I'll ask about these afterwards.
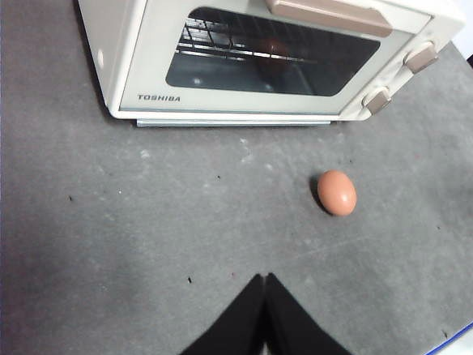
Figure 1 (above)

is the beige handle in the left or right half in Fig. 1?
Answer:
right
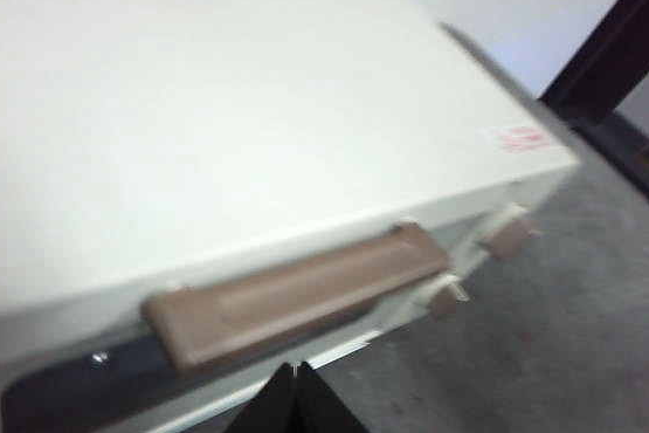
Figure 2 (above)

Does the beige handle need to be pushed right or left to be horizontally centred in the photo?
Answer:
right
